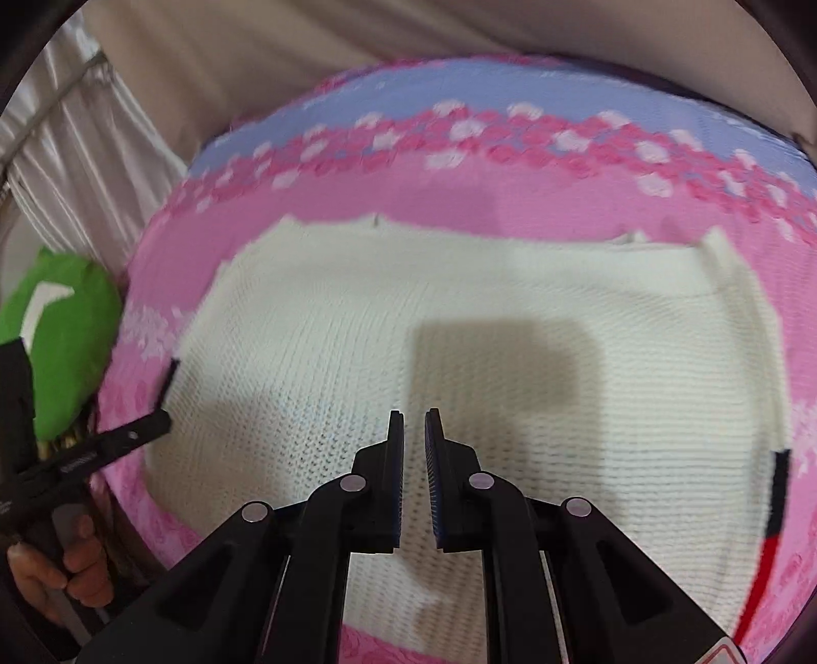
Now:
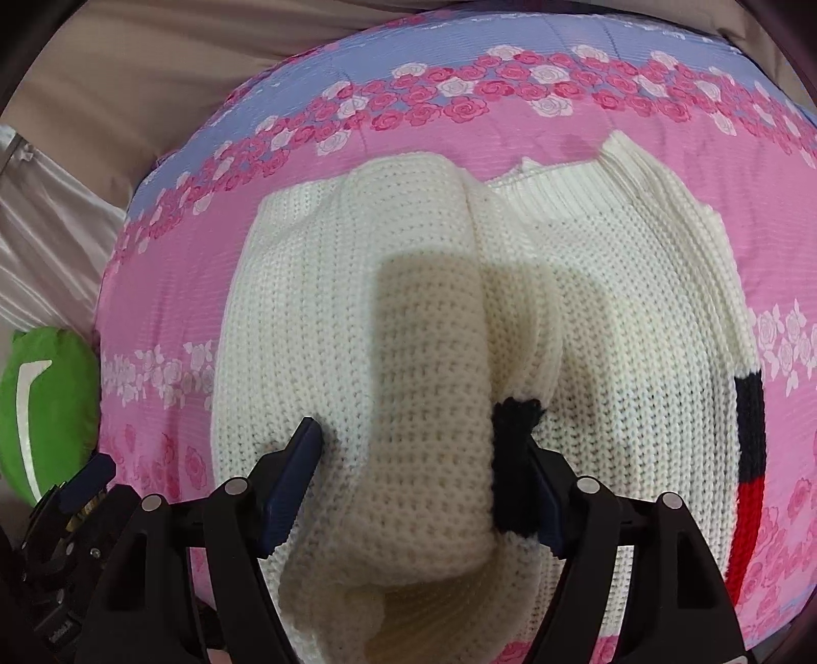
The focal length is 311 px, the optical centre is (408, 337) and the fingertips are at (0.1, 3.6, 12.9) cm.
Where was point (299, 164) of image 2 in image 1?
[406, 170]
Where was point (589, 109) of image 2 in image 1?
[684, 195]
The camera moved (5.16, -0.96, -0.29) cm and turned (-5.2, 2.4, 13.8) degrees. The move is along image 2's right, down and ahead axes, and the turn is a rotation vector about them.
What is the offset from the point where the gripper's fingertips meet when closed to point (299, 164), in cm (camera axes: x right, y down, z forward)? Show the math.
In image 1: (406, 170)
Lens distortion: too large to triangulate
Estimated depth ~ 25.3 cm
Right of the camera ~ -10.5 cm
Down from the camera ~ -16.8 cm
From the fingertips = (right, down, depth) - fingertips = (-10.5, -16.8, 25.3) - (0.1, 3.6, 12.9) = (-10.6, -20.4, 12.4) cm
Between the fingers? no
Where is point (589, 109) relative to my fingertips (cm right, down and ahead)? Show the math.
In image 1: (684, 195)
Lens distortion: too large to triangulate
Estimated depth ~ 16.8 cm
Right of the camera ~ 14.7 cm
Down from the camera ~ -18.6 cm
From the fingertips = (right, down, depth) - fingertips = (14.7, -18.6, 16.8) - (0.1, 3.6, 12.9) = (14.6, -22.2, 3.9) cm
Between the fingers? no
